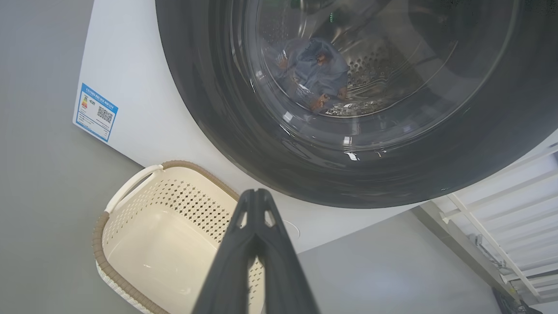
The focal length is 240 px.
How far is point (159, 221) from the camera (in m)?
0.479
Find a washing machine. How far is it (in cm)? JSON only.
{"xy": [351, 96], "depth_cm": 41.1}
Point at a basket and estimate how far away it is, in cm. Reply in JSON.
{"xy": [163, 222], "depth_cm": 48.4}
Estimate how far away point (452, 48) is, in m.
0.305
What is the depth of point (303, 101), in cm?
41.0
